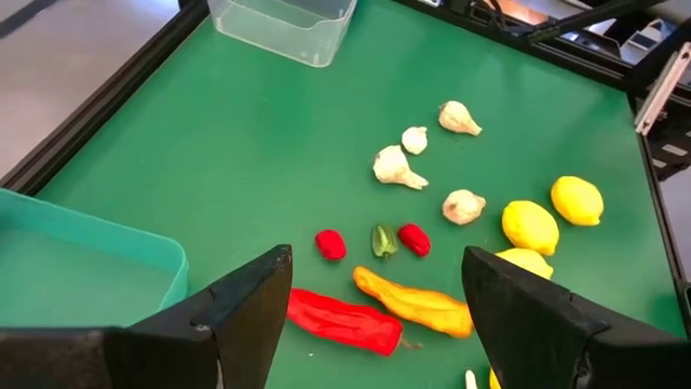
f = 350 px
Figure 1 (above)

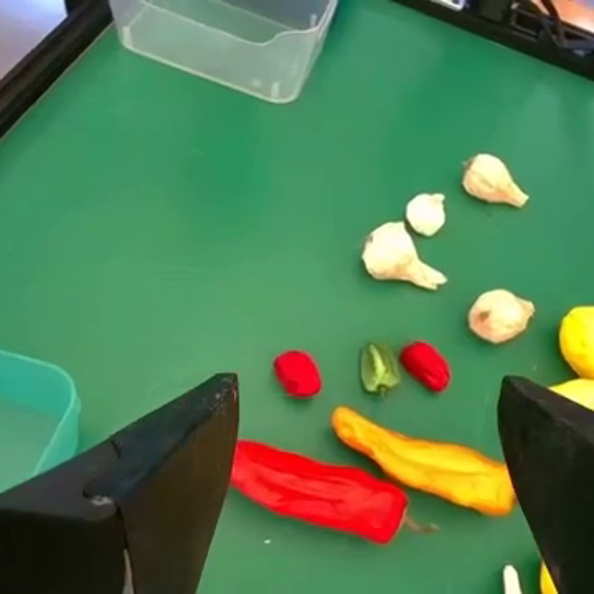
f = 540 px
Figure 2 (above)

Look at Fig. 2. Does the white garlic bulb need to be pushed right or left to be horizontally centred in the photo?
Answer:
left
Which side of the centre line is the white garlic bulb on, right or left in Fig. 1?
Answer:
right
